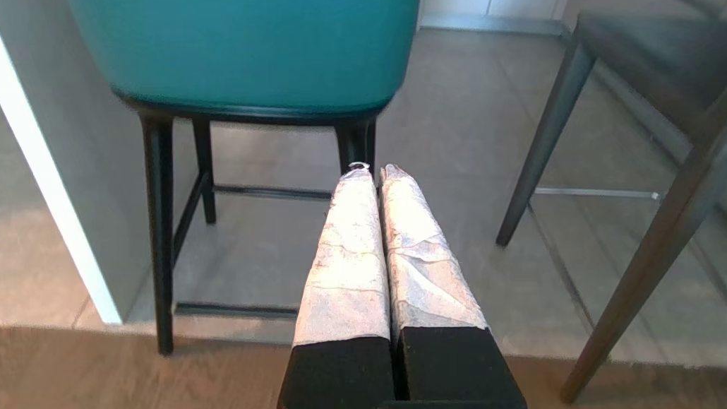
Looking at this photo, is the teal stool seen at <235, 25> farther from the camera than the spot at pixel <534, 27>? Return JSON.
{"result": false}
Looking at this photo, is the spot at pixel <103, 227> farther from the camera than the spot at pixel <245, 236>? Return JSON.
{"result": false}
Looking at this photo, is the spot at pixel <267, 63> farther from the camera than the spot at pixel <92, 349>? Return JSON.
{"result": false}
Looking at this photo, is the spot at pixel <197, 228> farther from the camera than the spot at pixel <51, 369>? Return JSON.
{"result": true}
What distance is there between the spot at pixel <245, 236> and the spot at pixel <197, 228> (cm)? Return JSON.
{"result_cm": 13}
Find the real distance, not the image one, between the teal stool seen at <235, 25> and the spot at pixel <534, 27>. [cm] Return JSON.
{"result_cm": 227}
